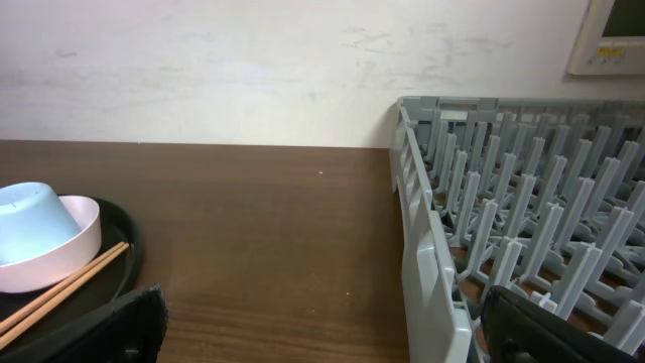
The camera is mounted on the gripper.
depth reading for the spot at pixel <101, 183> (centimetres): 52.5
distance from camera to the spot at pixel <163, 161> (centimetres): 58.9
the grey rack at <524, 203> distance to camera (centimetres): 33.9
camera proximity the spot at pixel <72, 121> vs the spot at pixel <502, 41>: spot at pixel <502, 41>
the spot at pixel <247, 19> depth estimate (centimetres): 53.8
the spot at pixel <344, 113> distance from viewpoint (centimetres): 59.8
lens-to-spot at pixel <534, 73> distance (centimetres): 53.1
real distance the spot at pixel <101, 183> to the grey rack at <524, 203> (centimetres): 59.7
